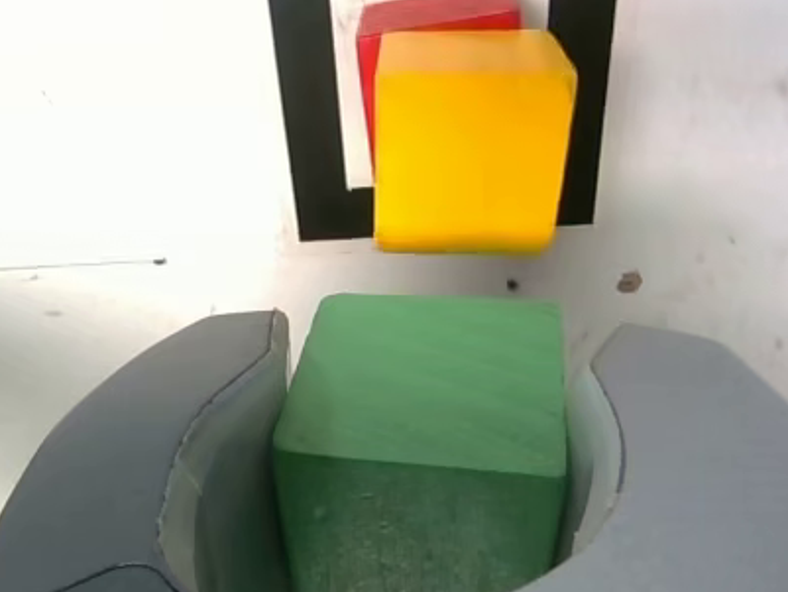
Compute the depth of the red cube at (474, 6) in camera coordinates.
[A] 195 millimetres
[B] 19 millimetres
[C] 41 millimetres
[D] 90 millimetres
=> [A]
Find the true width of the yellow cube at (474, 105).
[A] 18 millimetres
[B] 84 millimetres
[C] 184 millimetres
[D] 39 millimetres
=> [D]
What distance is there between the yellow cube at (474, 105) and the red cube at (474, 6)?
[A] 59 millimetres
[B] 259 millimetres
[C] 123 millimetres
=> [A]
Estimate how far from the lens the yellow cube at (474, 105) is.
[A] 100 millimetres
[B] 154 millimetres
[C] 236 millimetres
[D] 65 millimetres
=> [B]
